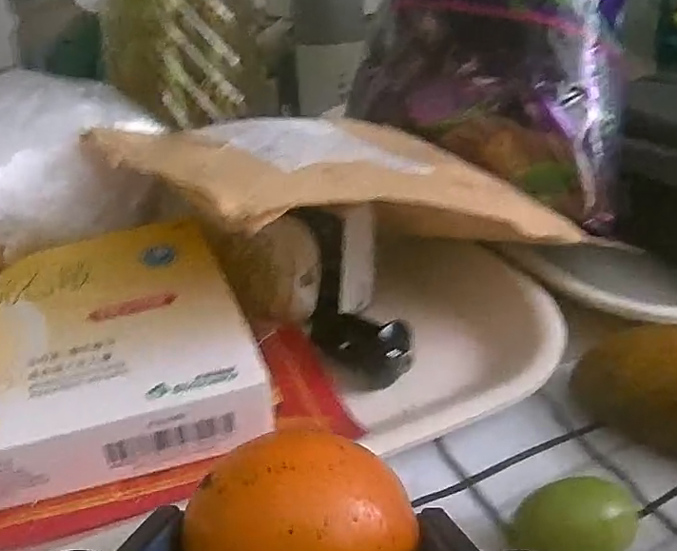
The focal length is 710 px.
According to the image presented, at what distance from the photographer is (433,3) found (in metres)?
0.304

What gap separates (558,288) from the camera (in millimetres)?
289

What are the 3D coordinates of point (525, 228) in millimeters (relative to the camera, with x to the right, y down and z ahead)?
(64, -17, 236)

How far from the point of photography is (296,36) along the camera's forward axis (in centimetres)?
63.7

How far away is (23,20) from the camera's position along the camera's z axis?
1.939ft

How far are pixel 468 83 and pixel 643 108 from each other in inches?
3.45

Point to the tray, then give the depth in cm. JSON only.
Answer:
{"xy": [508, 337], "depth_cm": 26.1}

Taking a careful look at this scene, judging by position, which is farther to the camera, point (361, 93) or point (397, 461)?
point (361, 93)

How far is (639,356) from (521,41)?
0.145 metres

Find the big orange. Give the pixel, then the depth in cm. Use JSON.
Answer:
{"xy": [300, 546], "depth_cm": 11.8}

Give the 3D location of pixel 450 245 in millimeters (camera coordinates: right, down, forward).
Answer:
(50, -14, 315)

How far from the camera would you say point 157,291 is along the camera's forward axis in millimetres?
238

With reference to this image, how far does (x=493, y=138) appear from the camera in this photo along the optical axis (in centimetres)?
30.2

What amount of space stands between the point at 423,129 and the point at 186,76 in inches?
4.32

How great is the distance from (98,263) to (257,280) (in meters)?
0.061

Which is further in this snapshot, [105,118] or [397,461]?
[105,118]

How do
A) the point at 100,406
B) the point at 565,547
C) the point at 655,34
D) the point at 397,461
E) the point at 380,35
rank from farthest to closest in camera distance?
the point at 655,34, the point at 380,35, the point at 397,461, the point at 100,406, the point at 565,547

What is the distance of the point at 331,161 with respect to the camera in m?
0.215

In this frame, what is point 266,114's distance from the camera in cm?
33.1
